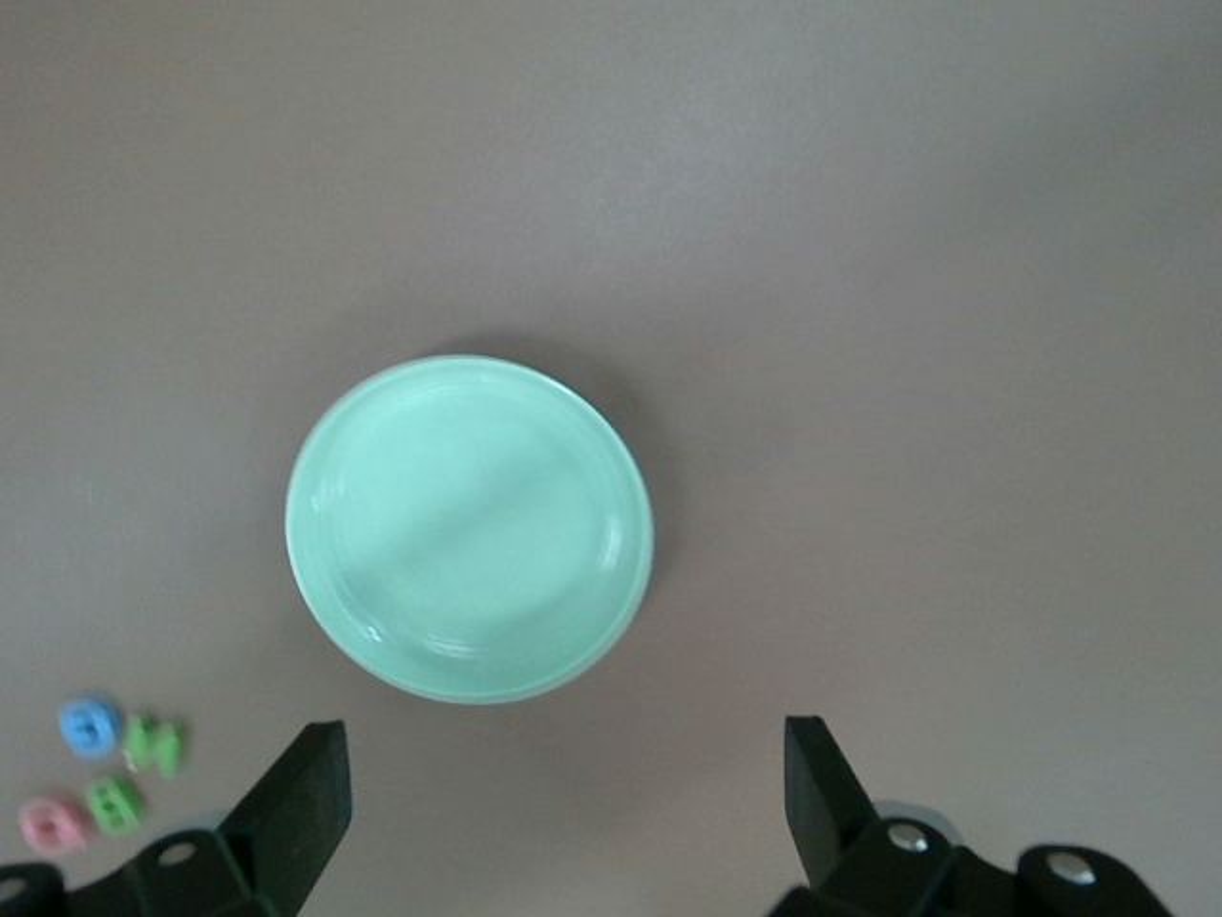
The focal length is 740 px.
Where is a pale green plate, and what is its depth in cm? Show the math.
Location: (468, 524)
Edge pixels: (287, 529), (652, 529)
Size in pixels = 652 - 287 = 365 px
True size ~ 19.8 cm
Depth = focal length * true size / size in pixels = 740 * 19.8 / 365 = 40.1 cm
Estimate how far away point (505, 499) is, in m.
0.42
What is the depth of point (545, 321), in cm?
39.9
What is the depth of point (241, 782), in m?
0.47
